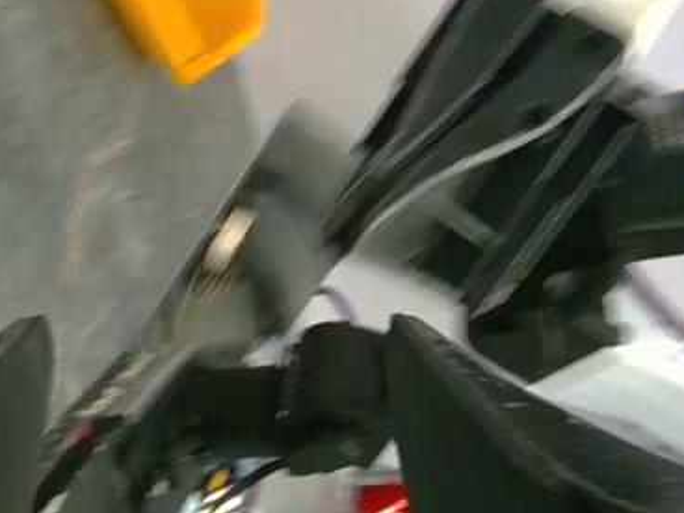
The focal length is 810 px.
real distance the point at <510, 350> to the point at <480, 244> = 13.6cm
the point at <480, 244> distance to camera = 26.7cm
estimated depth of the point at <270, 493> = 68.0cm
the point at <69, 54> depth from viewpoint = 46.5cm
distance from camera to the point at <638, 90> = 28.1cm
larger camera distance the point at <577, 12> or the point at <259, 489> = the point at <259, 489>
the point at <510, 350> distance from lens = 38.9cm
